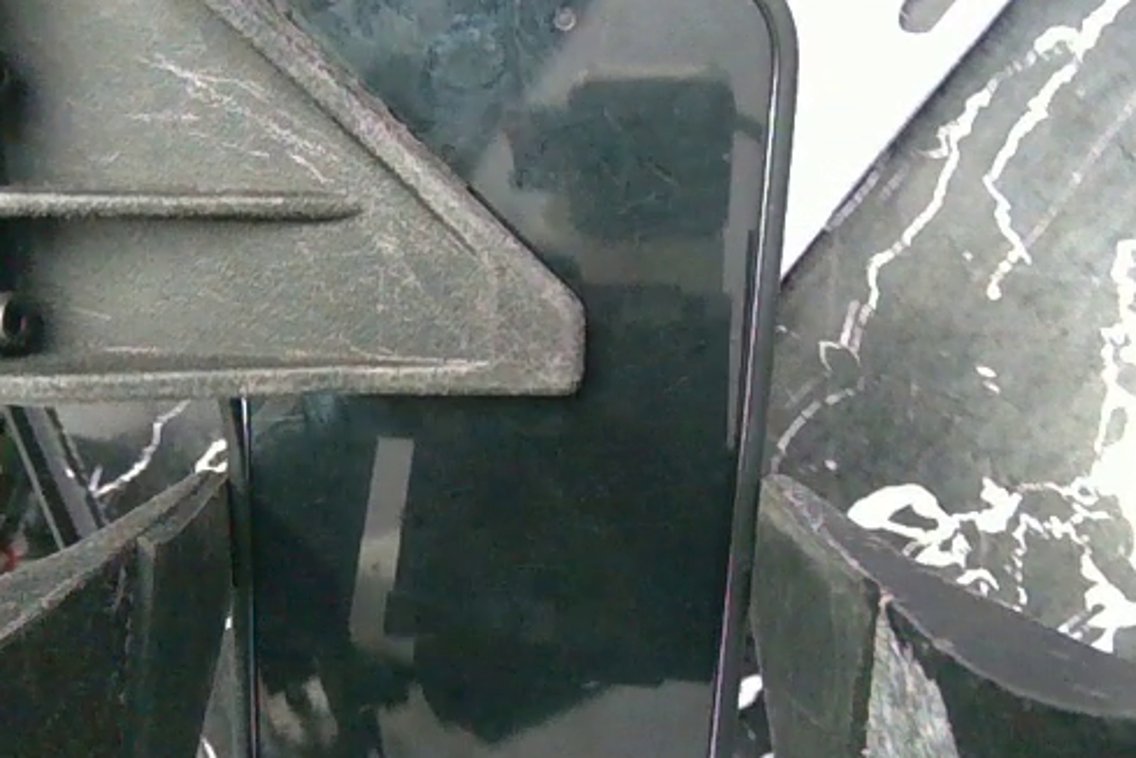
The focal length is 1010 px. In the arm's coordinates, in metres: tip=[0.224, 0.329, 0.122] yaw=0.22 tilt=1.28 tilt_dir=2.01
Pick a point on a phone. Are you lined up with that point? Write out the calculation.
Phone: pixel (491, 542)
Going straight down, the gripper lands at: (492, 496)
Error right in the image ≈ 0.003 m
Error up in the image ≈ -0.007 m
Image right, in the arm's axes = (cos(yaw), sin(yaw)) = (cos(0.22), sin(0.22)) = (0.976, 0.218)
Image up, in the arm's axes = (-sin(yaw), cos(yaw)) = (-0.218, 0.976)
Move = error right * image right + error up * image up = 0.003 * (0.976, 0.218) + (-0.007) * (-0.218, 0.976) = (0.004, -0.006) m
Goal = tip + move = (0.224, 0.329) + (0.004, -0.006) = (0.228, 0.323) m
Length of the move = sqrt(0.004^2 + (-0.006)^2) = 0.007 m
Lined up (within 0.02 m)? 0.007 < 0.02, so yes
